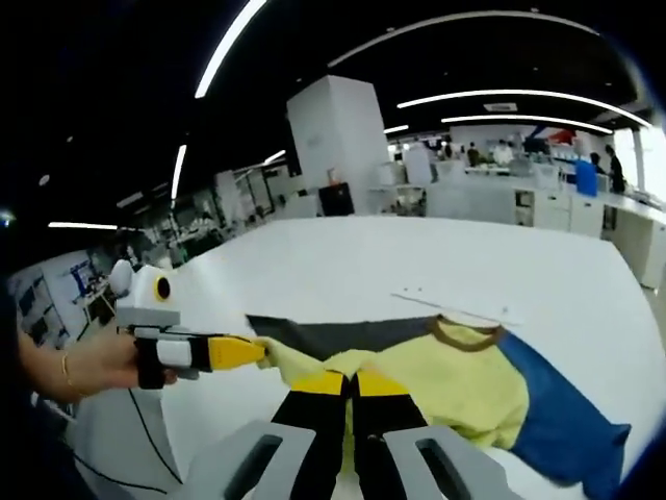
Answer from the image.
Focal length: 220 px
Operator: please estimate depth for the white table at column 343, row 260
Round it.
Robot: 73 centimetres
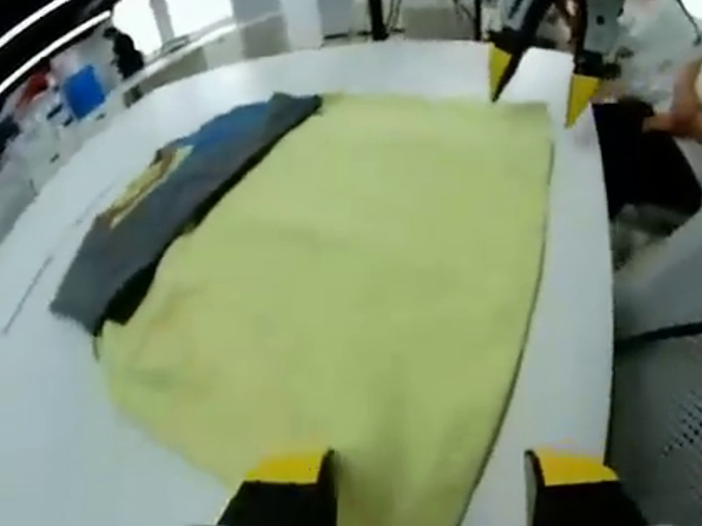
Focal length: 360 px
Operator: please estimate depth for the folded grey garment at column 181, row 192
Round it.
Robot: 29 centimetres
